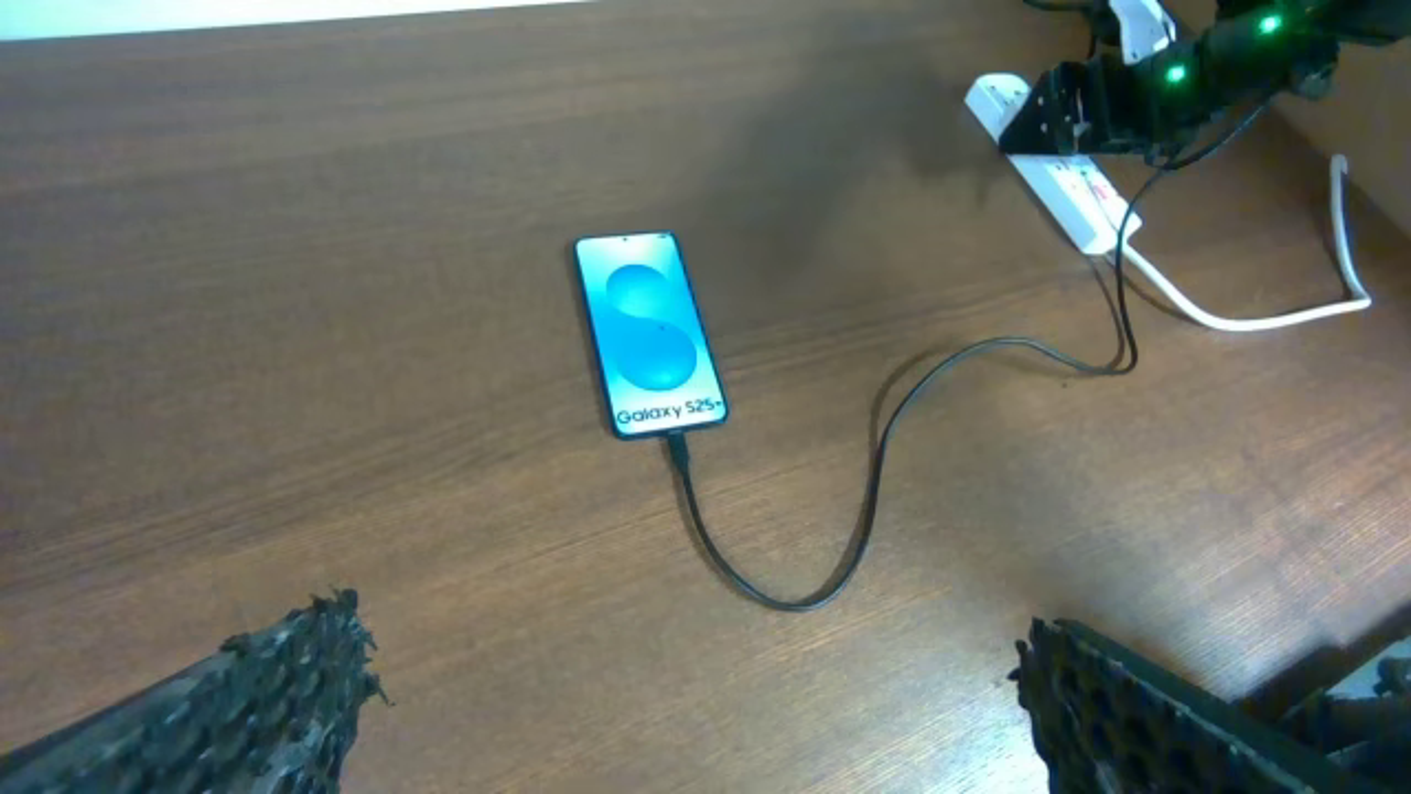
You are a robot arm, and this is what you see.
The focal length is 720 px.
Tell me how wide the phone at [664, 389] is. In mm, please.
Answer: 73 mm
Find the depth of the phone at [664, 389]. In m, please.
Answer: 0.464 m
